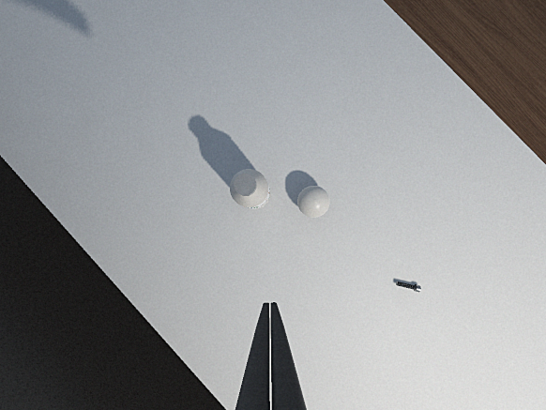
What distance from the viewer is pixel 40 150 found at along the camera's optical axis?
51.8 centimetres

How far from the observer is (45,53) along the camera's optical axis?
1.727 feet

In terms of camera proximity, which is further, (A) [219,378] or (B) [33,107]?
(B) [33,107]

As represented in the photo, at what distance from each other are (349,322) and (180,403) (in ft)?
1.409

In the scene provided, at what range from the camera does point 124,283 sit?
1.646 feet

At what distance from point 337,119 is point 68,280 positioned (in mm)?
679

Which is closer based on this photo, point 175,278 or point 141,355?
point 175,278

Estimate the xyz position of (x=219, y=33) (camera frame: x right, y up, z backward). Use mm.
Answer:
(-102, 331, -516)

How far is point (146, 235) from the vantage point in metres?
0.504

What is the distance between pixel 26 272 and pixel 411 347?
760 millimetres

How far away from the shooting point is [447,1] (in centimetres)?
132.0

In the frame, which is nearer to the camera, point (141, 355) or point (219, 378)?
point (219, 378)

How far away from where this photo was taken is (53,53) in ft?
1.726

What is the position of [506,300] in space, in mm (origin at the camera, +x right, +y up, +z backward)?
(428, -175, -475)

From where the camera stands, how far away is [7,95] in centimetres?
52.6

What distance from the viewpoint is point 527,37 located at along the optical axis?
129.8cm

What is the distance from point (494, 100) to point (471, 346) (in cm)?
134.2
